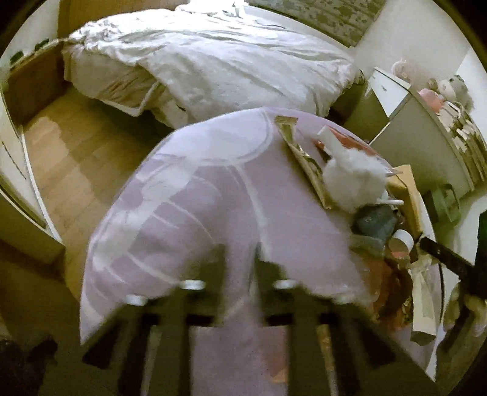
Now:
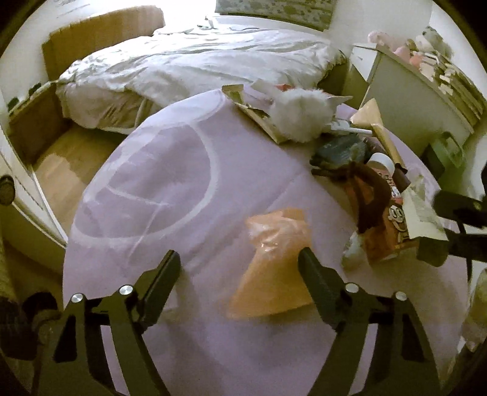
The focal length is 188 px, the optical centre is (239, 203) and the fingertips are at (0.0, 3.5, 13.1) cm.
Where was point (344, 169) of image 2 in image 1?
[380, 257]
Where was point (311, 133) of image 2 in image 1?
[360, 207]
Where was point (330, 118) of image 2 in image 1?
[380, 194]
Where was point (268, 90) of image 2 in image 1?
[331, 146]
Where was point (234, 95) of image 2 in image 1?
[285, 130]
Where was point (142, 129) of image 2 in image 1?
[172, 158]
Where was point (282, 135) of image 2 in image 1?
[332, 200]
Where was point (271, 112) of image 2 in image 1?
[327, 170]
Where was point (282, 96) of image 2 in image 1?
[346, 159]
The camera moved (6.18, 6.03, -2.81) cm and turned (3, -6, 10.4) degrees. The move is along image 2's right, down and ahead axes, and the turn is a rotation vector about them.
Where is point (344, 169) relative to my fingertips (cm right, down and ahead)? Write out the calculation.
Match in image 1: (380, 257)
Lens distortion: too large to triangulate
Depth by eye ~ 15.2 cm
Right of the camera ~ 9.6 cm
Down from the camera ~ -3.1 cm
Offset = (right, down, depth) - fingertips = (9.6, -3.1, 15.2) - (0.0, 3.5, 13.1) = (9.6, -6.6, 2.1) cm
Would the fingertips close on that exact spot? no
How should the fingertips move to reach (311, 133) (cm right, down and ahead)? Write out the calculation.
Match in image 1: (360, 207)
Lens distortion: too large to triangulate
Depth by eye ~ 17.9 cm
Right of the camera ~ 7.7 cm
Down from the camera ~ -7.4 cm
Offset = (right, down, depth) - fingertips = (7.7, -7.4, 17.9) - (0.0, 3.5, 13.1) = (7.7, -10.9, 4.8) cm
Would the fingertips close on that exact spot? no
